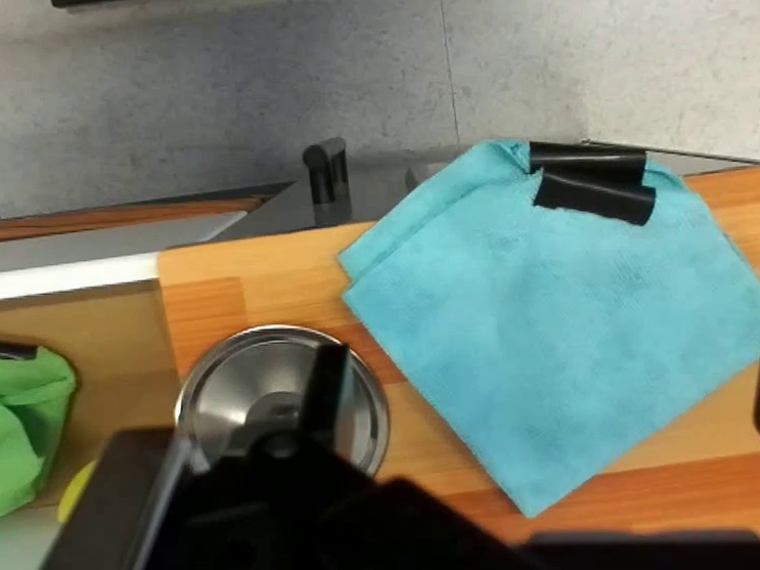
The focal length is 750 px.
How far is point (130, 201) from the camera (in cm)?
90.0
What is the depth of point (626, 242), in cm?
34.3
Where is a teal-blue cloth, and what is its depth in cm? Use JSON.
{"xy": [566, 321], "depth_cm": 35.1}
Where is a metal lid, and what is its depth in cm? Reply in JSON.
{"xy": [242, 390], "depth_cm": 35.3}
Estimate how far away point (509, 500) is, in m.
0.373
